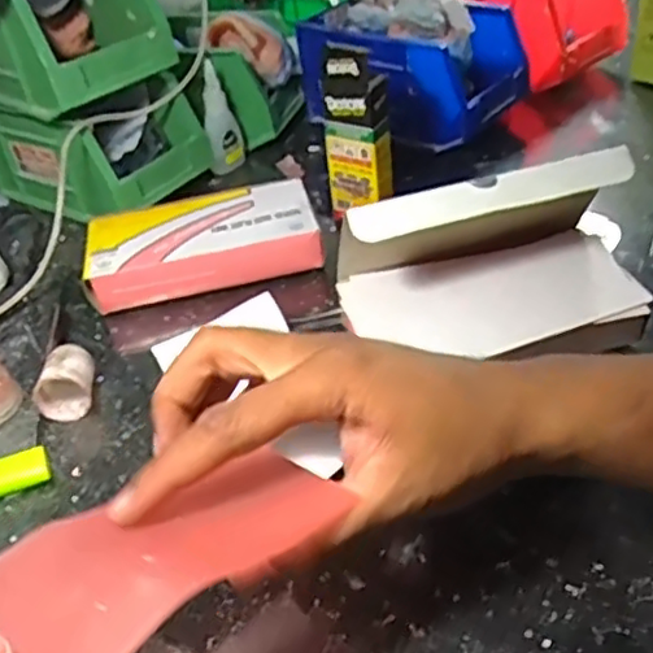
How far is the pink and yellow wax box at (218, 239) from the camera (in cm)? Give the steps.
Edge pixels: (82, 270), (316, 219)
Actual size: about 16.4 cm
Size in pixels = sqrt((316 - 82)^2 + (270 - 219)^2) = 239 px
Focal length: about 780 px
Depth = focal length * actual size / size in pixels = 780 * 16.4 / 239 = 53.5 cm
